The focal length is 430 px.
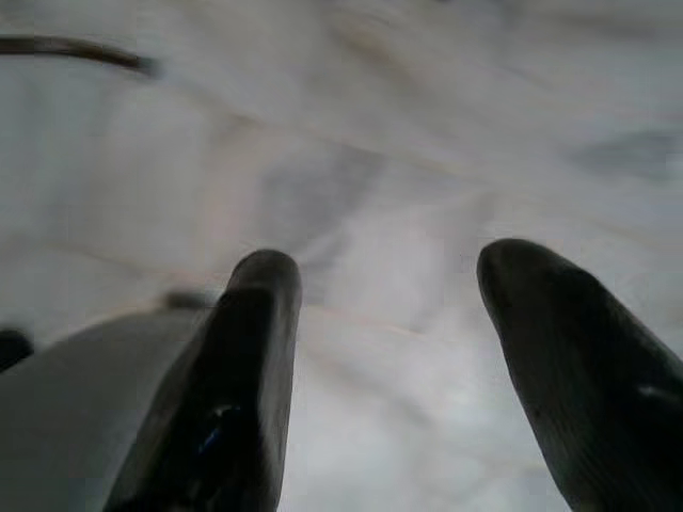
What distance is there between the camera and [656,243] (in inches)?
31.90

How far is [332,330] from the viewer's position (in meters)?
0.638

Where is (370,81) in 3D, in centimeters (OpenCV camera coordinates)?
(4.7, -29.3, 74.7)

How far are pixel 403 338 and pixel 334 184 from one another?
25.8 centimetres

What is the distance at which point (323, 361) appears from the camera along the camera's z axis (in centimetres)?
63.5

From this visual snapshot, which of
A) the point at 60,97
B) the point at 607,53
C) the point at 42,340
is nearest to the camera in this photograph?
the point at 42,340

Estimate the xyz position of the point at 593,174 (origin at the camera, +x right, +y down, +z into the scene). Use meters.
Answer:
(0.468, -0.143, 0.807)

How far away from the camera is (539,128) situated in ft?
2.625

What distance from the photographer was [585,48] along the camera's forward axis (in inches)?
32.32

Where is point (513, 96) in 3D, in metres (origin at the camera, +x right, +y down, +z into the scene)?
(0.315, -0.286, 0.798)

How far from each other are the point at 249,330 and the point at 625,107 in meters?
0.980

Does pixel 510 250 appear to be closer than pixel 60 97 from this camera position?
Yes

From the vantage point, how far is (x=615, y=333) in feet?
0.206

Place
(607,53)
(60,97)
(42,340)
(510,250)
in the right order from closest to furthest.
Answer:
(510,250), (42,340), (60,97), (607,53)

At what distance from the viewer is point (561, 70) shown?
813 millimetres

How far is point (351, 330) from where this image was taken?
25.26 inches

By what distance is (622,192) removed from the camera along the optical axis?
81.2 cm

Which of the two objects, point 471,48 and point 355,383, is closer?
point 355,383

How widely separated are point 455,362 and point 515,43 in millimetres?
597

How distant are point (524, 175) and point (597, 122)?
186mm

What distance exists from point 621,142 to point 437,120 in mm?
367

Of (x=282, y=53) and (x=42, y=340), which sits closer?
(x=42, y=340)

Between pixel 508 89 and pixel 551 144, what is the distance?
13.0 cm
